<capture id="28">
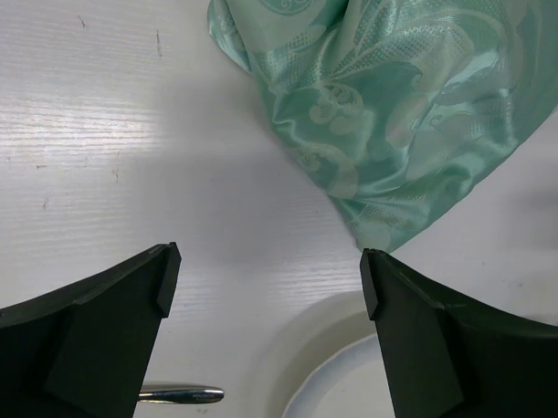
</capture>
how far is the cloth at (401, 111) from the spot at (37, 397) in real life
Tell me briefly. About 8.5 in.
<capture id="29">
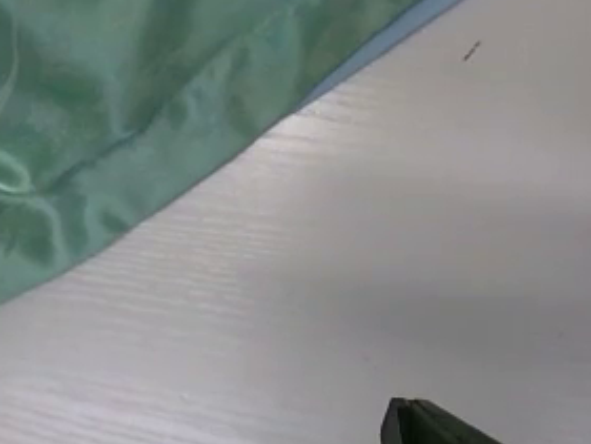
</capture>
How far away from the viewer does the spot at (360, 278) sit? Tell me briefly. Its depth is about 10.3 in.
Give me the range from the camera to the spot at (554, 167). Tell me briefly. Estimated at 9.8 in.
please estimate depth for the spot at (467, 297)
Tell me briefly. About 10.1 in.
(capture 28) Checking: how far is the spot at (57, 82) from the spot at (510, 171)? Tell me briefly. Looks like 15.0 in.
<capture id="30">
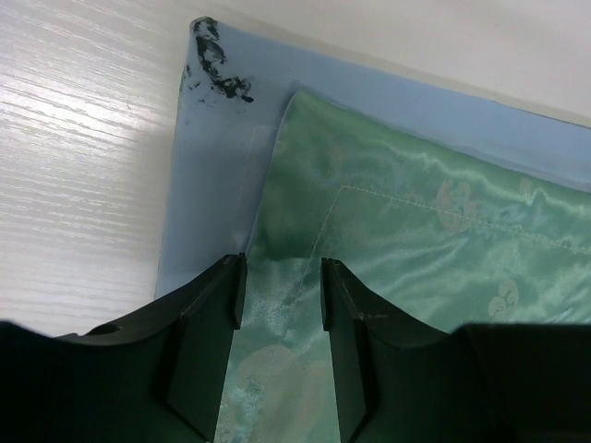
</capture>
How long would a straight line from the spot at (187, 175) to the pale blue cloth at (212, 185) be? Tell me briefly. About 0.4 in apart.
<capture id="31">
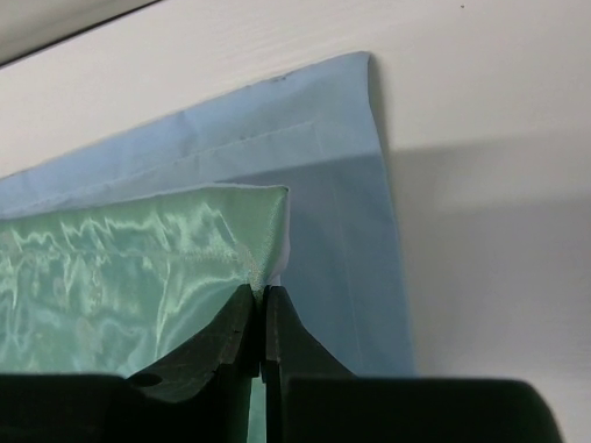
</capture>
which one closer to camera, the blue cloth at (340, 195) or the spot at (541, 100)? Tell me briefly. Closer: the spot at (541, 100)
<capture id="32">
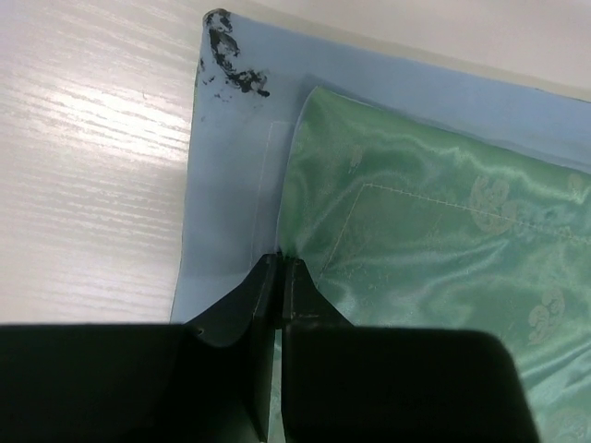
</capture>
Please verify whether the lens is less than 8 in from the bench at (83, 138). Yes.
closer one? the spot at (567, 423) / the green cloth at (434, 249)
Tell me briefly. the green cloth at (434, 249)
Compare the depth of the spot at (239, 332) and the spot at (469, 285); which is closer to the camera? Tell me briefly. I'd say the spot at (239, 332).
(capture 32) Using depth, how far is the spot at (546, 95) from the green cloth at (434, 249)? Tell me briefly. I'd say 3.0 in.
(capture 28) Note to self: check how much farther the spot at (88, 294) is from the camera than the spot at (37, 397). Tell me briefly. The gap is 0.9 in.
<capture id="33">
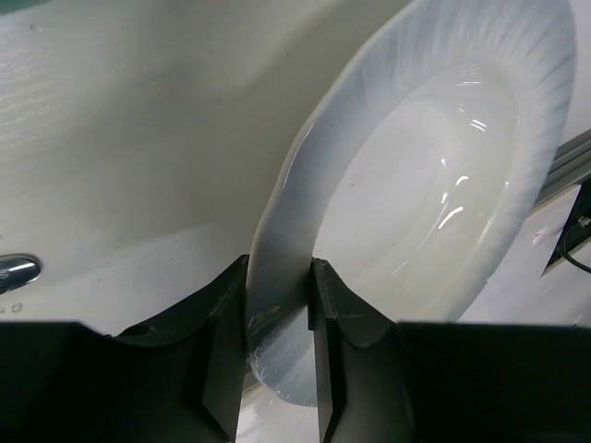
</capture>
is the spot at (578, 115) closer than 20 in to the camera Yes.
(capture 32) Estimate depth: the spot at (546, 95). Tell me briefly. Looks like 5.6 in.
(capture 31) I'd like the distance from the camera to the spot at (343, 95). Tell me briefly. 9.7 in from the camera.
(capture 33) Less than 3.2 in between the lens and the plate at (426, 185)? No.
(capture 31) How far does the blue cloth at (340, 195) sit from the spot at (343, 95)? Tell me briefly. About 2.1 in.
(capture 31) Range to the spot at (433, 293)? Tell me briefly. The spot at (433, 293) sits about 9.1 in away.
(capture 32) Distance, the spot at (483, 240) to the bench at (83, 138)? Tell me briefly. They're about 6.5 in apart.
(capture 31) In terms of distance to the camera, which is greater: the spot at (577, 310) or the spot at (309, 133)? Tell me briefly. I'd go with the spot at (309, 133).
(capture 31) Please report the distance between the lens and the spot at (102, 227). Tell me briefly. It's 12.2 in away.
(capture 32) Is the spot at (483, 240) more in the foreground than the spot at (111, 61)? No.
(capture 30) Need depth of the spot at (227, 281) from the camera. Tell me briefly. 5.0 in or so.
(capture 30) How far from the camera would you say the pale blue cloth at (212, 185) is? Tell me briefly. About 5.5 in from the camera.
